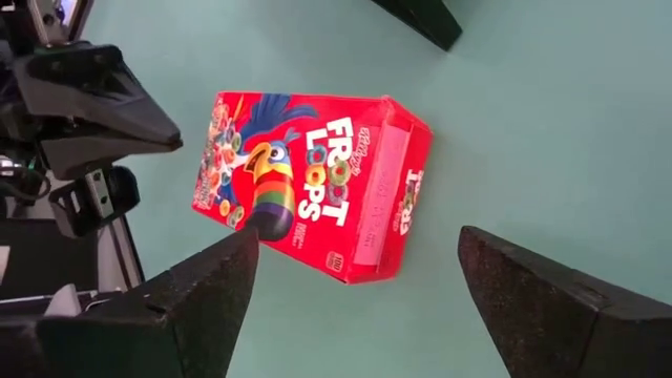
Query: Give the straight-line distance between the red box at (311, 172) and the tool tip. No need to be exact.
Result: approx. 2 in
